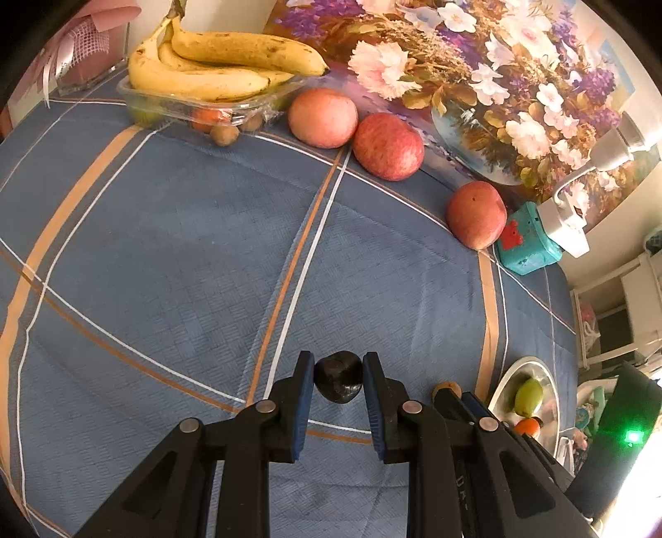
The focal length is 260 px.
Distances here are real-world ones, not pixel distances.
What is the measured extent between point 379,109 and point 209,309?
283 millimetres

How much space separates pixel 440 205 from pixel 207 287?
27.2 centimetres

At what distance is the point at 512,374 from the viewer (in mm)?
219

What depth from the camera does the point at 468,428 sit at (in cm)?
6.8

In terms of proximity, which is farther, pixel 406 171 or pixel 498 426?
pixel 406 171

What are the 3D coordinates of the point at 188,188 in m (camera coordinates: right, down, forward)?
(-0.120, -0.084, 0.171)

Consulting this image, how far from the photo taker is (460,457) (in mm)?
63

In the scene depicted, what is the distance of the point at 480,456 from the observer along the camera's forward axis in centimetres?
5.3

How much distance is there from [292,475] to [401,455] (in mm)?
112

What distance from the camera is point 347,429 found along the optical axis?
160 mm

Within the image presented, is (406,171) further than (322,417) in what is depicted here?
Yes

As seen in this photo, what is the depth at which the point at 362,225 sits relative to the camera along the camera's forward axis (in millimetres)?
219

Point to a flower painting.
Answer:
(476, 75)

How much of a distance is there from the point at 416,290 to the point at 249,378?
154 mm

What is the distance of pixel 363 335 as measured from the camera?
0.613 feet

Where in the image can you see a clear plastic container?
(166, 104)

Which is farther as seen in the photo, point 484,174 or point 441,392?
point 484,174

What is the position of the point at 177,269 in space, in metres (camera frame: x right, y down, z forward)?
(-0.109, -0.015, 0.151)

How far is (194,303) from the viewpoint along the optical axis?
0.490 ft
